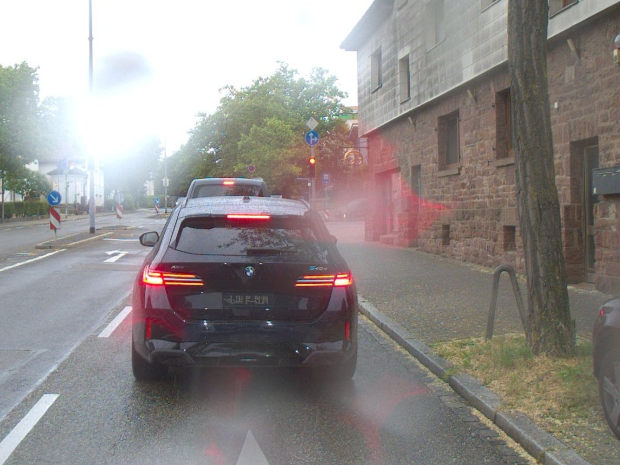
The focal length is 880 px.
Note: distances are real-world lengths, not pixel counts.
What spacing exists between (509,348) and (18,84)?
55810 mm

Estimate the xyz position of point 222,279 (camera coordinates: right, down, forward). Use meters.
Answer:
(-0.66, 0.34, 6.59)

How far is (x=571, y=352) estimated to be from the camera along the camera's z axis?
7.07 meters

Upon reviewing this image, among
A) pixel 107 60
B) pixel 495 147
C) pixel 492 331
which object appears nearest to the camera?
pixel 492 331

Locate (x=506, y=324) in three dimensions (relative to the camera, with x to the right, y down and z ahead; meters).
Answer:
(2.17, 0.97, 9.92)

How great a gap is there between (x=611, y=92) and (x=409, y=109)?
1005 cm

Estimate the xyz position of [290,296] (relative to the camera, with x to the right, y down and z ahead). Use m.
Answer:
(-0.15, 0.46, 6.59)

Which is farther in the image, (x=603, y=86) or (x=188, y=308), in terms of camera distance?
(x=603, y=86)

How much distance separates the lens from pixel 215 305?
6567 mm

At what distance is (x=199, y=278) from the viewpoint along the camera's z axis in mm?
6595

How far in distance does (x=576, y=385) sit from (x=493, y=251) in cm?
1057

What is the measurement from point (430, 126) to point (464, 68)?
3692mm

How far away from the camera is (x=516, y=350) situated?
7.23m

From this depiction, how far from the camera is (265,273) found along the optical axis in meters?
6.59

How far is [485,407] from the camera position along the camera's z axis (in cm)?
675

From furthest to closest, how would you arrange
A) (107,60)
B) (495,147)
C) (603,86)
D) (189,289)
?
(107,60), (495,147), (603,86), (189,289)

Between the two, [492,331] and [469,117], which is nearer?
[492,331]

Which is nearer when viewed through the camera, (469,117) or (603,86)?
(603,86)

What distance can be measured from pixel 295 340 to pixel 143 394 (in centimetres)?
119

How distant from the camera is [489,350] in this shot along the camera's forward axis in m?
8.02

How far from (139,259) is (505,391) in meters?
2.91

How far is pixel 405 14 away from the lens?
22.4 m

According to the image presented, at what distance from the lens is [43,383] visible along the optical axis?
6.29 metres
